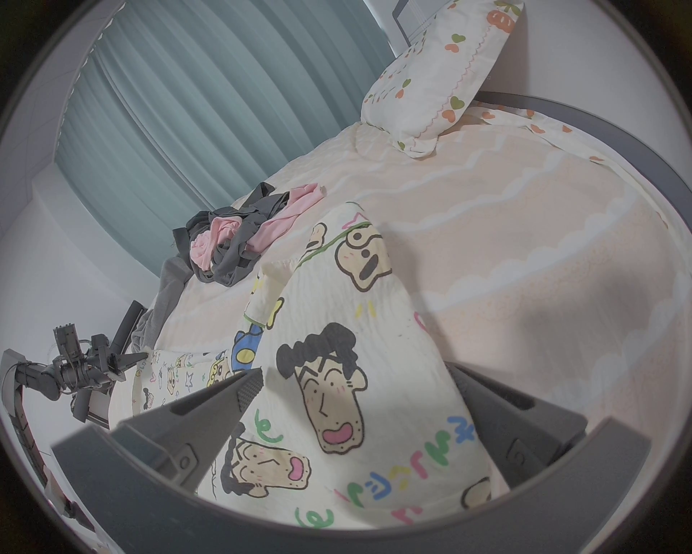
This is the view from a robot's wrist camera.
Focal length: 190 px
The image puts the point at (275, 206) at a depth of 371 mm.
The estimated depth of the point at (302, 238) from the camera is 227 mm.
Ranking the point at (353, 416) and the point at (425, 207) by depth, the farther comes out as the point at (425, 207).
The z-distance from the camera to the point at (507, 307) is 76 mm.
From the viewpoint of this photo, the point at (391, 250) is 142 mm away.
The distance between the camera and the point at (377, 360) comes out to 83 mm.
